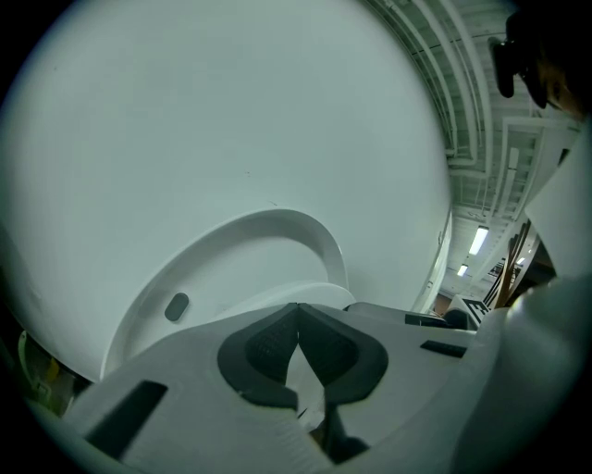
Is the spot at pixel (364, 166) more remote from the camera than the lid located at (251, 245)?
Yes
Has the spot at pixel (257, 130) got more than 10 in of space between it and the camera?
No
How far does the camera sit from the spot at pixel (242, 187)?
Estimated at 18.2 cm.
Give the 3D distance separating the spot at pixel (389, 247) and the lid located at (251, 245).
Looks like 50.1 cm.
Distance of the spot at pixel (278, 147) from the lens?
Estimated at 19.6 cm.
